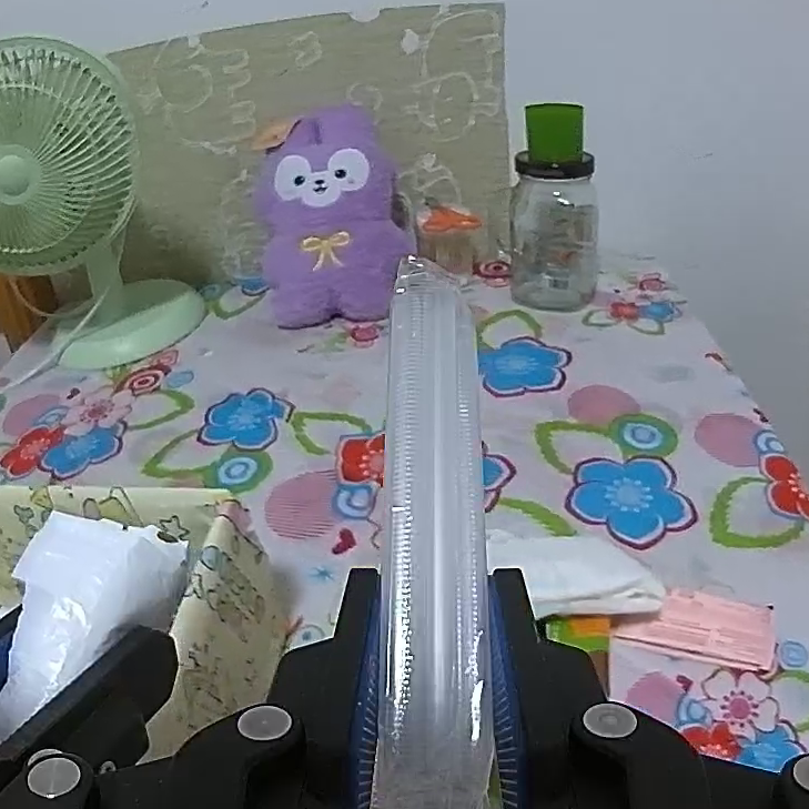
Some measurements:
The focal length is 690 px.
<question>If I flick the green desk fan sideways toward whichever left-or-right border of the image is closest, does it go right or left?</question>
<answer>left</answer>
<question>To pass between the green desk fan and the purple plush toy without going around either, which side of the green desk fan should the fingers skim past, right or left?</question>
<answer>right</answer>
